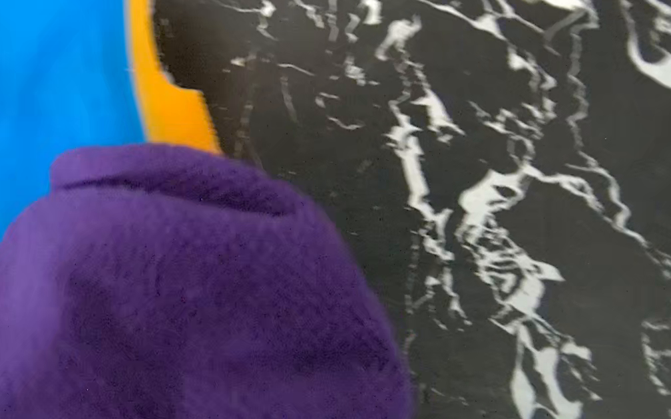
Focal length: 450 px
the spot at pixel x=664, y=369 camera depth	18.3 centimeters
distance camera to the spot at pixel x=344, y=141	20.4 centimeters
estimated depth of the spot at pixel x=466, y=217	19.5 centimeters
